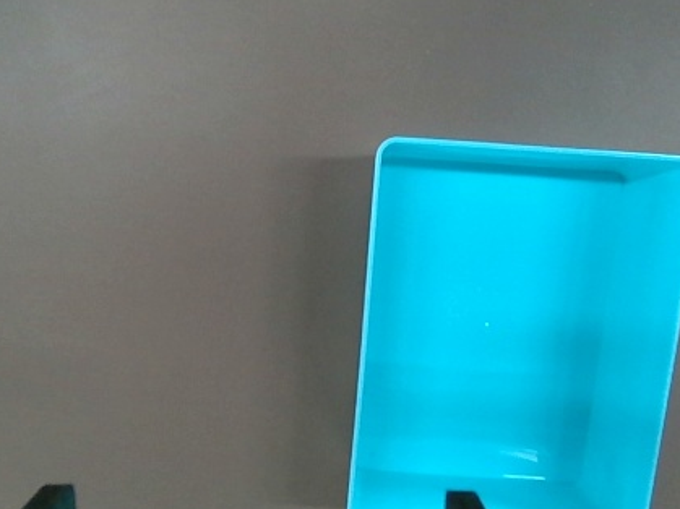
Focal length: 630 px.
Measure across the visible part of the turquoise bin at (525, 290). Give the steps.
Actual size ~ 25.2 cm
Opposite edges: (363, 334), (673, 360)
Apparent size = sqrt((673 - 363)**2 + (360 - 334)**2) = 311 px
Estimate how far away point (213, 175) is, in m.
0.56
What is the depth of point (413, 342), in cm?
58.2
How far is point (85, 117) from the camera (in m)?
0.55
